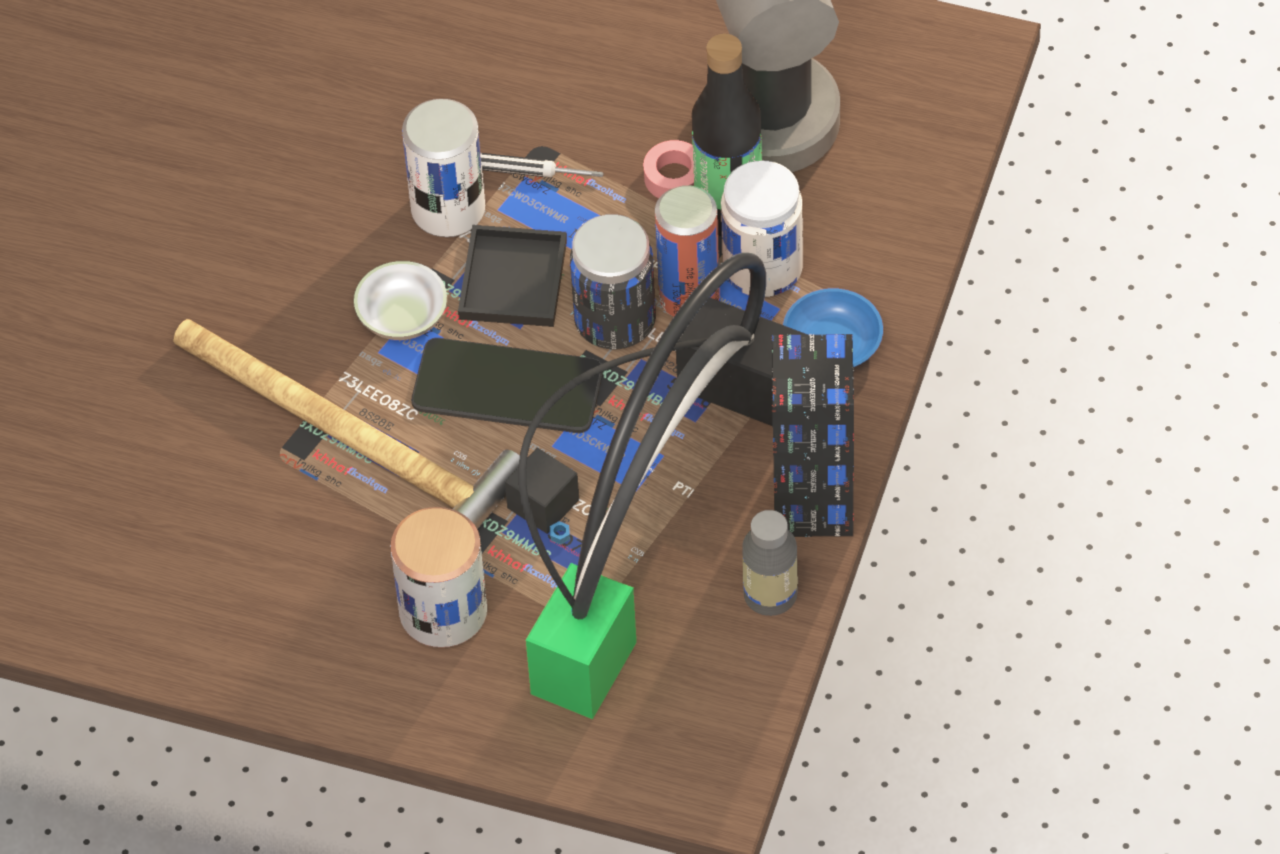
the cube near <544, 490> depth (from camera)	14 feet
